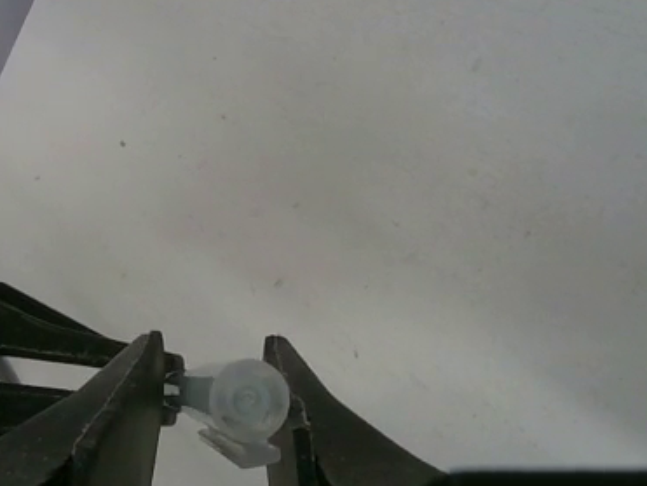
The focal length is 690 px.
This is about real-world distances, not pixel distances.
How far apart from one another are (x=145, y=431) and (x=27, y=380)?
445 mm

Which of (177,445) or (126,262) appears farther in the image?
(126,262)

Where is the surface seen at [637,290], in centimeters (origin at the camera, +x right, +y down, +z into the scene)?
(12.0, 1.9, 27.8)

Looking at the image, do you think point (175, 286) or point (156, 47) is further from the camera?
point (156, 47)

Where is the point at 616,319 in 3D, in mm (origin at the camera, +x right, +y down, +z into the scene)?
(113, 30, 280)

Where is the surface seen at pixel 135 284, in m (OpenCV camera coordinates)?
(-0.130, 0.029, 0.461)

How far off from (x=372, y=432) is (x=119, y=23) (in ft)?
1.727

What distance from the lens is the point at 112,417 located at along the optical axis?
0.308 feet

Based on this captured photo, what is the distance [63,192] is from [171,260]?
0.525ft

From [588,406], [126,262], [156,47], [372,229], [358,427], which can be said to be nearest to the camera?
[358,427]

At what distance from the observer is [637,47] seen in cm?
30.1

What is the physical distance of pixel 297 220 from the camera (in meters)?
0.387

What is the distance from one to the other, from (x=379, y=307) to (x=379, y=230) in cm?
3.9

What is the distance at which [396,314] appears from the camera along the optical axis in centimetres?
33.6

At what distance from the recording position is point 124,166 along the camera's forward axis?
49.8 centimetres

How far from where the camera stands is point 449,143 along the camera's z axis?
342mm

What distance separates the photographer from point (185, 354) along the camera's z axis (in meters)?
0.416

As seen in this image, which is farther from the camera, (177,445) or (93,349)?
(177,445)

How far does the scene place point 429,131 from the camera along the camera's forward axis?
350 millimetres

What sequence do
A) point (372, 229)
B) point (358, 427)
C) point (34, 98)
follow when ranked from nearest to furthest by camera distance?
point (358, 427) → point (372, 229) → point (34, 98)

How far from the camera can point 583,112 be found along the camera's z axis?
1.009 ft

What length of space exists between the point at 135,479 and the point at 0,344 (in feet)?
0.255

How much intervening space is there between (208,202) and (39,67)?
29.8cm
